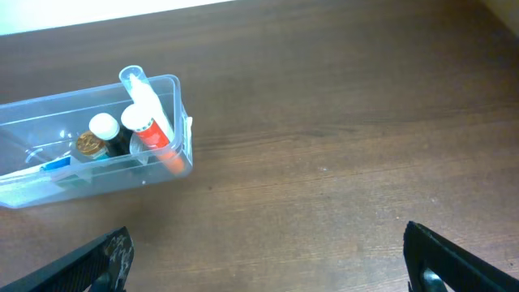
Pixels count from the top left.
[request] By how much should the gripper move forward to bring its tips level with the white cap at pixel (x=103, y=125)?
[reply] around 23.5 cm
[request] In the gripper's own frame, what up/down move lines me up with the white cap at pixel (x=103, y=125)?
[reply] 4.2 cm down
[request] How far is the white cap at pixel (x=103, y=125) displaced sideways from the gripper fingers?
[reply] 19.4 cm to the left
